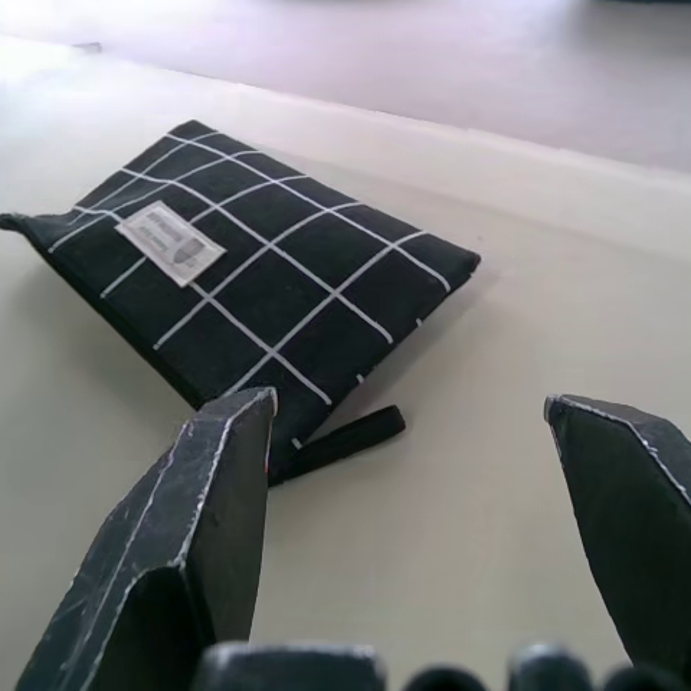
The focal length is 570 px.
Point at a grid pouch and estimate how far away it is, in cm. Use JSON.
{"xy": [236, 269], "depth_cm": 23.3}
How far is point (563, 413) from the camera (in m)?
0.095
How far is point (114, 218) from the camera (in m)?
0.266
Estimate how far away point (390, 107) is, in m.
0.317
